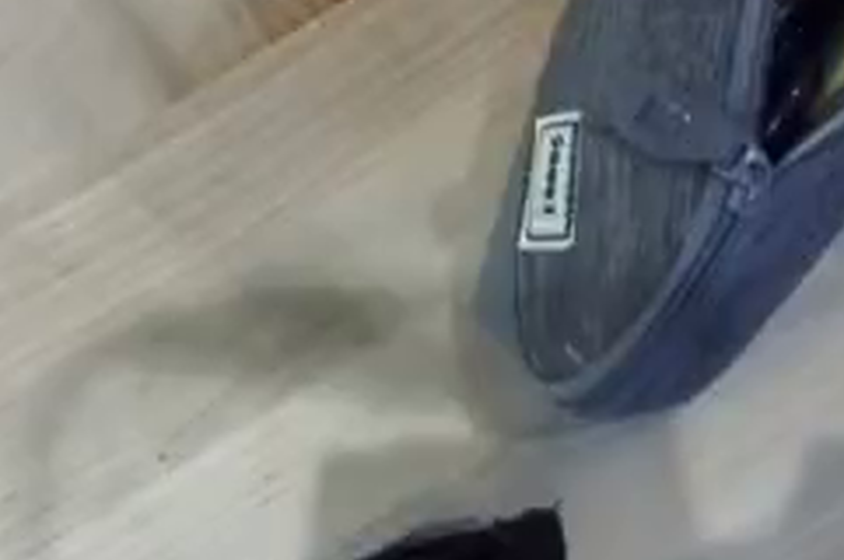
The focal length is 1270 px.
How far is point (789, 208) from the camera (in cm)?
31.8
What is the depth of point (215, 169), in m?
0.378
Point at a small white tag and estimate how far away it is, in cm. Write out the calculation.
Pixel: (558, 180)
Endpoints: (544, 251), (553, 112)
Size in pixels = sqrt((553 - 544)**2 + (251 - 112)**2) = 139 px
Actual size ~ 3.8 cm
Distance = focal length * actual size / size in pixels = 1270 * 3.8 / 139 = 34.7 cm
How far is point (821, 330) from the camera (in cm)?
40.7
